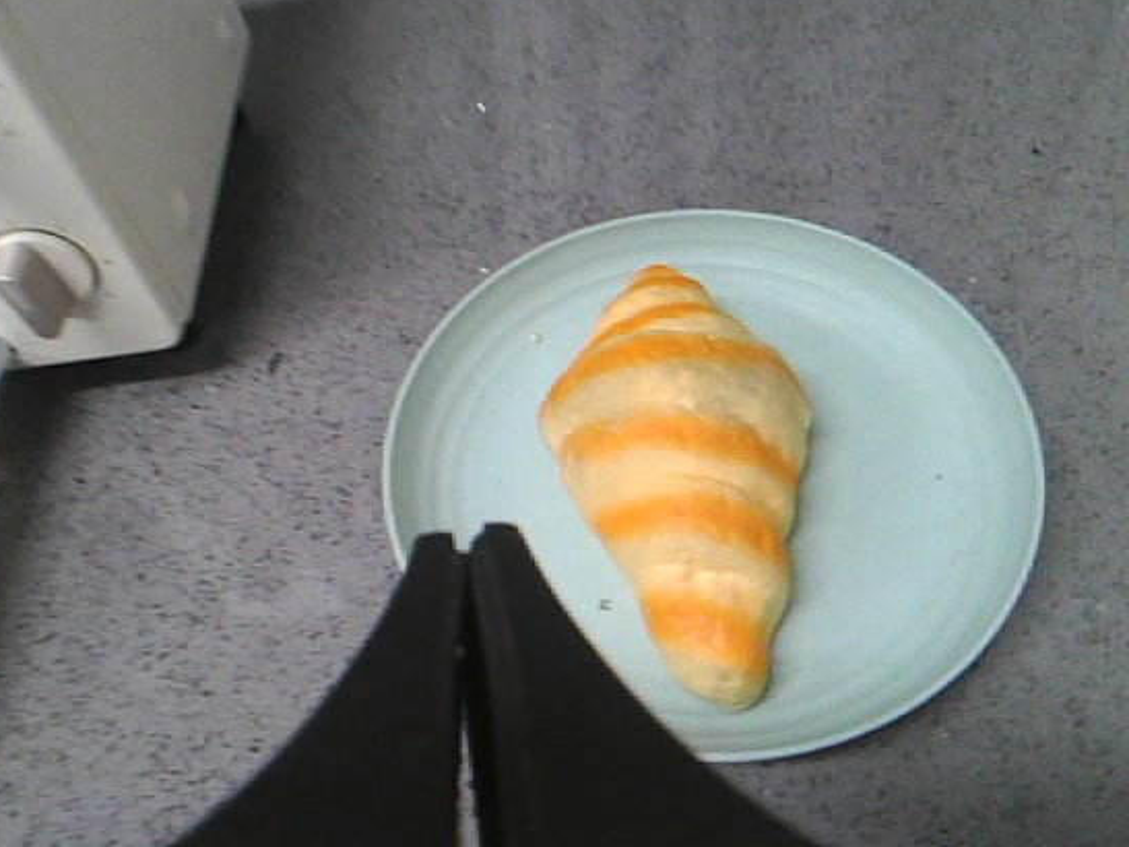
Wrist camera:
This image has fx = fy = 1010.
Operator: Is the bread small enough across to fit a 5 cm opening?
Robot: Nope.
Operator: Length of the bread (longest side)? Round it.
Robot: 12 cm.
